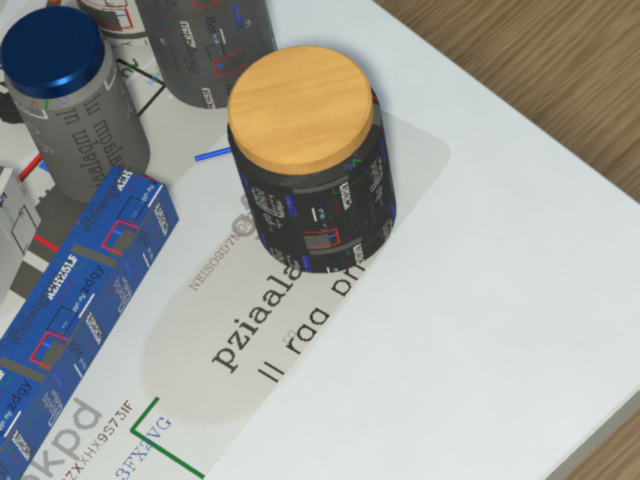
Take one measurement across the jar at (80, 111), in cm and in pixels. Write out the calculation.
Physical size ≈ 11.0 cm
Opposite edges: (32, 12), (109, 170)
Size in pixels = √((109 - 32)² + (170 - 12)²) = 176 px
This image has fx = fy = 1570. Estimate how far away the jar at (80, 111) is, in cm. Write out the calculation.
Distance from the camera = focal length × physical size / size in pixels = 1570 × 11.0 / 176 = 98.1 cm
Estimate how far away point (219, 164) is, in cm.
101.4
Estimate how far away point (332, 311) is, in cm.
94.6
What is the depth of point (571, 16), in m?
2.12
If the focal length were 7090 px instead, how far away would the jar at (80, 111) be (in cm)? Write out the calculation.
Distance from the camera = focal length × physical size / size in pixels = 7090 × 11.0 / 176 = 443.1 cm
